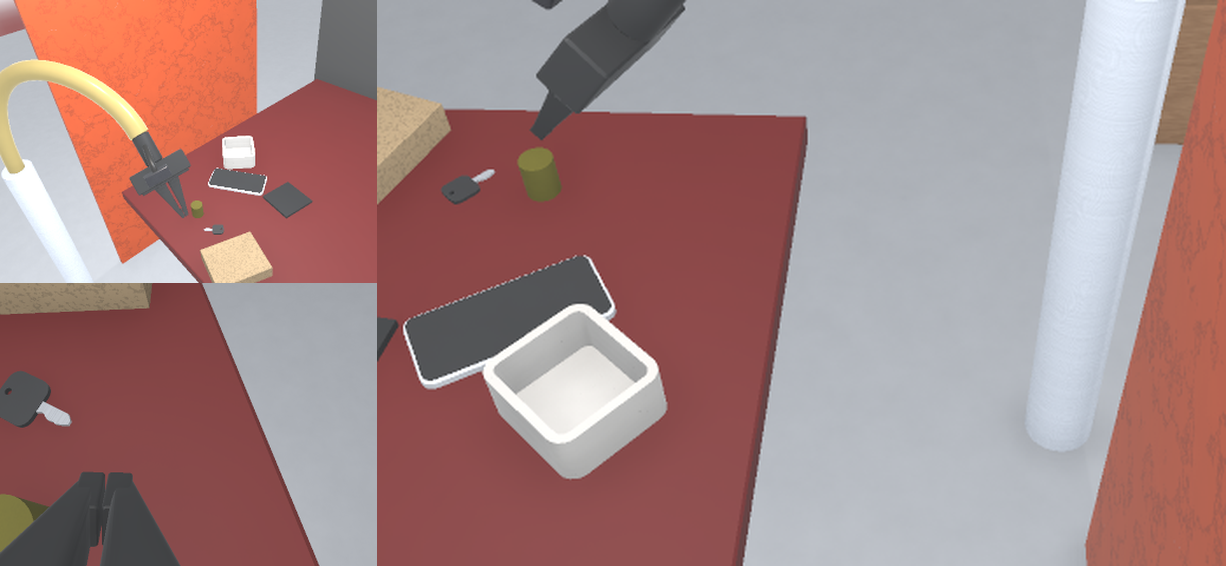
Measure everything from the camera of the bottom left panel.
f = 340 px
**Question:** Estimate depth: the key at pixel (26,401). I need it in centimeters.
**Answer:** 15.7

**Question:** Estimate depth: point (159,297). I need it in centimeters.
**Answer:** 17.7

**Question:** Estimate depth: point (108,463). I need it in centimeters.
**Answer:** 14.7

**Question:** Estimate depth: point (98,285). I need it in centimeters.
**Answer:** 15.8

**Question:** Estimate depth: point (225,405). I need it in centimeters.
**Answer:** 15.4

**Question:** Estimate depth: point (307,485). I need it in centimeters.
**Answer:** 82.8

